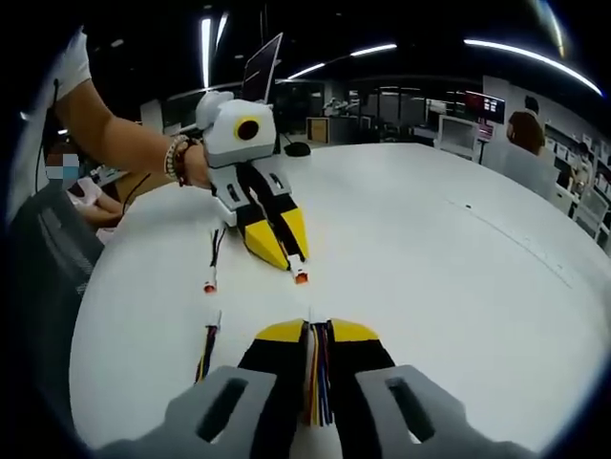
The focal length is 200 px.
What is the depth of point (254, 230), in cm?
16.8
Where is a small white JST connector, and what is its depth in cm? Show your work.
Pixel: (300, 274)
Edge pixels: (292, 255), (303, 282)
Apparent size = sqrt((303 - 292)**2 + (282 - 255)**2) = 29 px
Real size ~ 2.6 cm
Depth = focal length * real size / apparent size = 200 * 2.6 / 29 = 17.9 cm
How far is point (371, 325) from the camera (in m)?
0.12
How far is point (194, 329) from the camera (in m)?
0.12
